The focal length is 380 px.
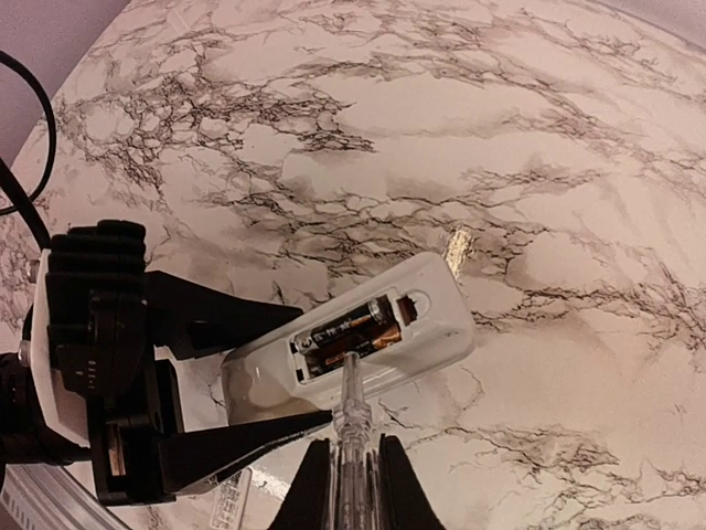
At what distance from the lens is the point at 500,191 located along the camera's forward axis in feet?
0.894

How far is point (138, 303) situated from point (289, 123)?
0.288m

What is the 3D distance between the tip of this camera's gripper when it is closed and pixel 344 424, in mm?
10

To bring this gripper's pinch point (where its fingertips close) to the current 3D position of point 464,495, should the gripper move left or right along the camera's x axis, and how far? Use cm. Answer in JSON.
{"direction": "right", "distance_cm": 7.8}

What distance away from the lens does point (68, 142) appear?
396 mm

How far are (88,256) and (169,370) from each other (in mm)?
125

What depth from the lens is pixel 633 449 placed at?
0.641 ft

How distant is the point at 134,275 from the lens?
0.244 ft

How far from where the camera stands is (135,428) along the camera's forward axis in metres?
0.120

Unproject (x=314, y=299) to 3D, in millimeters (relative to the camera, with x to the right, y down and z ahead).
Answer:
(-21, 27, 272)

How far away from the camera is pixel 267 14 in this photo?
1.286ft

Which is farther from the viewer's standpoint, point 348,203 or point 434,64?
point 434,64

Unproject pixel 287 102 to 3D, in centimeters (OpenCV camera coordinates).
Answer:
(-5.4, -15.1, 33.6)

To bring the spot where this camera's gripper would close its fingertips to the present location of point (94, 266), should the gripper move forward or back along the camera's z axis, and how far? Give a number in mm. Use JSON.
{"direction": "back", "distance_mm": 23}

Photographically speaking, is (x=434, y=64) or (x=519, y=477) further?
(x=434, y=64)

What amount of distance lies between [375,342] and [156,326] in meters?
0.100

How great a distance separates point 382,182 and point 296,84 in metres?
0.144

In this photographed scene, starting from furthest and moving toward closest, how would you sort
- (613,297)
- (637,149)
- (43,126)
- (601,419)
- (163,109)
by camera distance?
(43,126) → (163,109) → (637,149) → (613,297) → (601,419)

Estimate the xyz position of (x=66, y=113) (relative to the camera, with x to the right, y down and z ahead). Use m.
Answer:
(-0.405, -0.217, 0.422)

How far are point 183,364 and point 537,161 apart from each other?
32.6 centimetres

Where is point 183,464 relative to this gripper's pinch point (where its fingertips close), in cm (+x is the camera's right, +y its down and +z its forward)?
(-6.1, 2.3, 2.3)

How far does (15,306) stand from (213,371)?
29.9 centimetres

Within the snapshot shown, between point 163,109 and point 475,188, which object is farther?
point 163,109

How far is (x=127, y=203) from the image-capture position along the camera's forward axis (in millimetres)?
336

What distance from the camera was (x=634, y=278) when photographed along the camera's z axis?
232 millimetres

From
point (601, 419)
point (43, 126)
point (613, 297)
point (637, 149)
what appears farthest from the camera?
point (43, 126)

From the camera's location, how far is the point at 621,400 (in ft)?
0.686
